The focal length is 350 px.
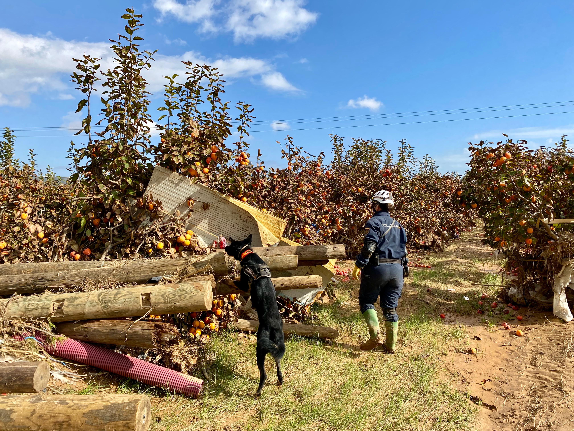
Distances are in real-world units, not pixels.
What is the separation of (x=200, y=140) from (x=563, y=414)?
4.90m

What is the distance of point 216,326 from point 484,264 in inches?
327

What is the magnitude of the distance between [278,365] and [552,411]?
8.43 ft

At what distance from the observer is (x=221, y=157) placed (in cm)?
473

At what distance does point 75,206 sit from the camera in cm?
439

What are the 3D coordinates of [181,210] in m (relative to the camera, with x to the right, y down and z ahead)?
(-1.33, -0.07, 4.38)

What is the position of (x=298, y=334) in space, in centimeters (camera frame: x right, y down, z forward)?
(15, 157, 458)

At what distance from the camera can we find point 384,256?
170 inches

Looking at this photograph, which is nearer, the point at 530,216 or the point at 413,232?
the point at 530,216

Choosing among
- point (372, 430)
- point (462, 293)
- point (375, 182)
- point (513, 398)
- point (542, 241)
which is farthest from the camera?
point (375, 182)

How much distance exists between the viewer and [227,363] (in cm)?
378

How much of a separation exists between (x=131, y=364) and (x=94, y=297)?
0.72 metres

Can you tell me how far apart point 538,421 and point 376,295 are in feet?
6.20

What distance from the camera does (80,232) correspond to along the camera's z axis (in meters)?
4.36

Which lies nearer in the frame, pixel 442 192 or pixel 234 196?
pixel 234 196

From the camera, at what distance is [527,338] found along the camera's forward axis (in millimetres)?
4793

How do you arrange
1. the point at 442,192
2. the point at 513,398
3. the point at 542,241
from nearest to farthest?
the point at 513,398
the point at 542,241
the point at 442,192

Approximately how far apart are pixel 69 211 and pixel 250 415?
3306mm

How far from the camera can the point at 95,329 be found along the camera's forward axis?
126 inches

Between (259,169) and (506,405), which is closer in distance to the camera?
(506,405)

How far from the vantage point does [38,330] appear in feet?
10.3

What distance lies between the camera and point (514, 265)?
18.9 ft

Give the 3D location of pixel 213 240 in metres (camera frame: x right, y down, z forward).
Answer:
(-0.94, 0.33, 4.46)
